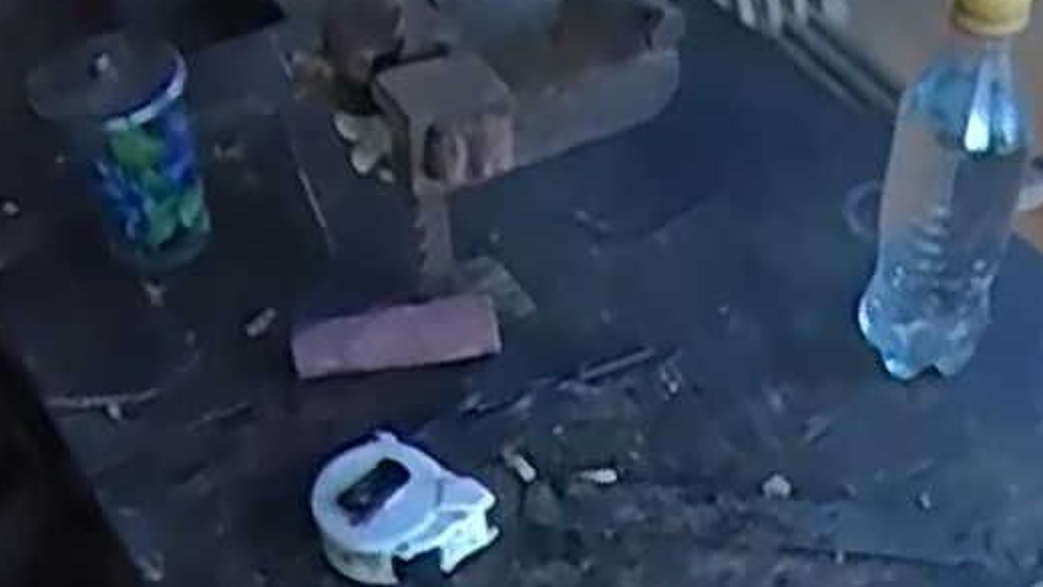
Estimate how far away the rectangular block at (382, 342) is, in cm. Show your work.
Endpoints: (291, 356), (498, 321)
Physical span ≈ 10.4 cm
Span in pixels = sqrt((498 - 291)^2 + (356 - 321)^2) = 210 px
Focal length ≈ 1510 px
Depth = focal length * physical span / span in pixels = 1510 * 10.4 / 210 = 74.8 cm
